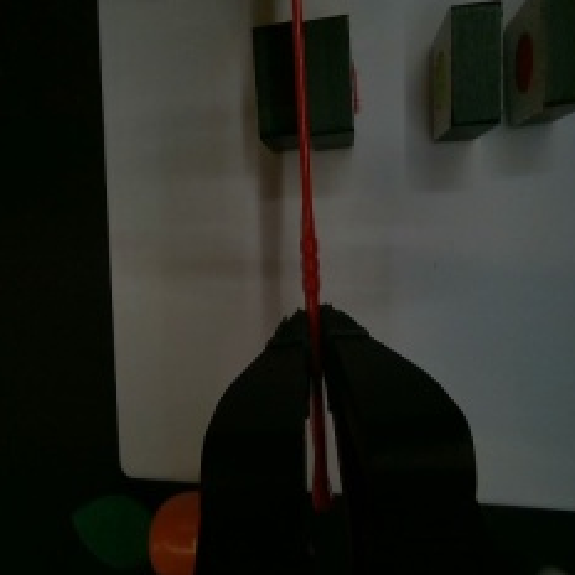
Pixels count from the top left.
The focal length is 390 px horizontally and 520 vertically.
| the spot at <102, 164> vs the spot at <271, 92> depth delta | 5.9 cm |
